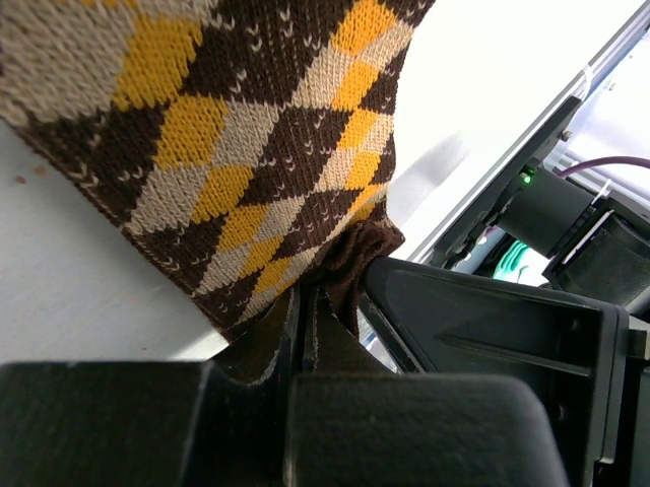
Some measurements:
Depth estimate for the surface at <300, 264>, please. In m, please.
approximately 0.123 m

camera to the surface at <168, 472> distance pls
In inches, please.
approximately 1.2 in

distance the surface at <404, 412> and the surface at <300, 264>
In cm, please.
approximately 9.3 cm

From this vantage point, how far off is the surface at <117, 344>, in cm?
approximately 9.9 cm

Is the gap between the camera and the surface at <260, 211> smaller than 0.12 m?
yes

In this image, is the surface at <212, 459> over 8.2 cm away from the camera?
no

